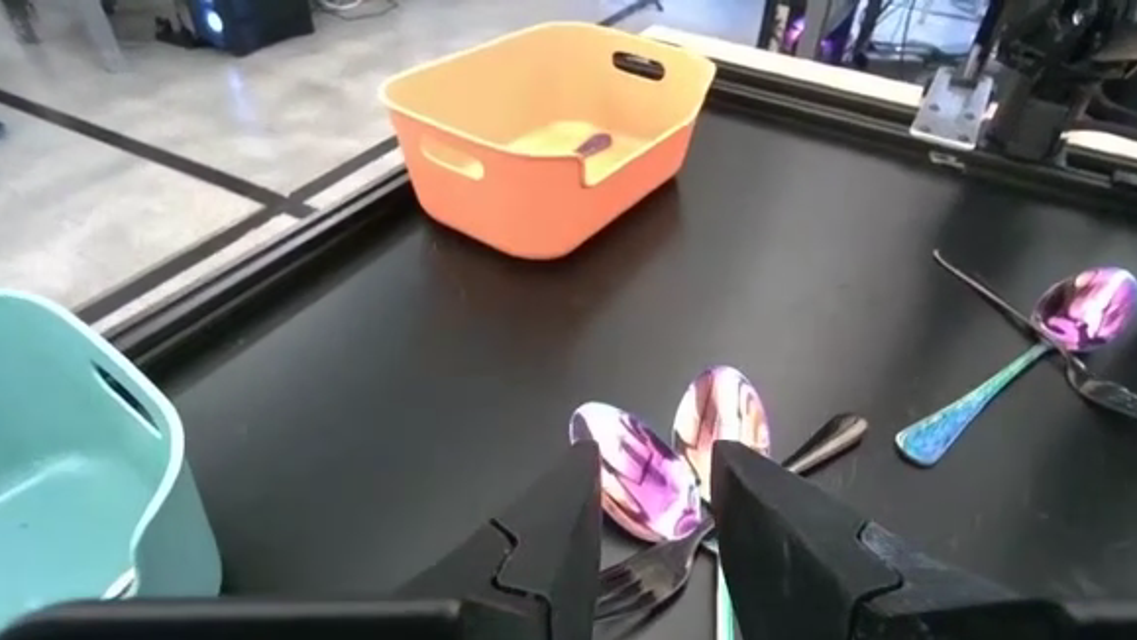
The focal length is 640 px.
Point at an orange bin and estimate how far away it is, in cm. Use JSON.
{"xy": [542, 120], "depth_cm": 50.5}
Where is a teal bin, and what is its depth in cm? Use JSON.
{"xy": [85, 509], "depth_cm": 24.9}
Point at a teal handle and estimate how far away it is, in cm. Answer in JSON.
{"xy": [931, 434], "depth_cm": 30.2}
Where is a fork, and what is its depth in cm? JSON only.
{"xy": [1100, 391], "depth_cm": 33.1}
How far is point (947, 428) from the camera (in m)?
0.306
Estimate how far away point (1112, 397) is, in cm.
32.9
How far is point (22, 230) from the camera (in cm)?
175.7
